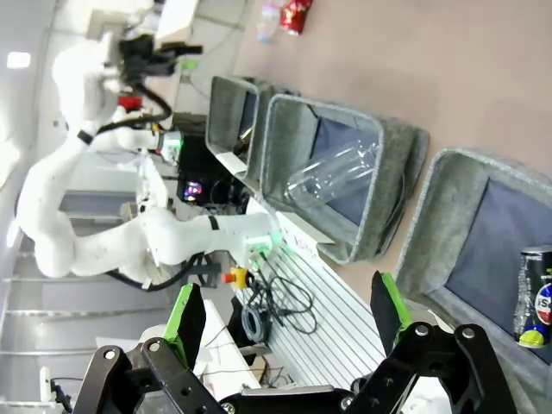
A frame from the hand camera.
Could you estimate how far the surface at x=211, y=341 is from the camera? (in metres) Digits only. 1.199
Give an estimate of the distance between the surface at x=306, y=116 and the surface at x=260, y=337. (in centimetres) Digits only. 74.7
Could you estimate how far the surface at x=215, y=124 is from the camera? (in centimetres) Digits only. 89.5
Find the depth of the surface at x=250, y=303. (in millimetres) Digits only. 1092
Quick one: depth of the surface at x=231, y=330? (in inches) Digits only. 48.3
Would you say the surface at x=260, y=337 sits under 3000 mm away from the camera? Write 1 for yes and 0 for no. 1
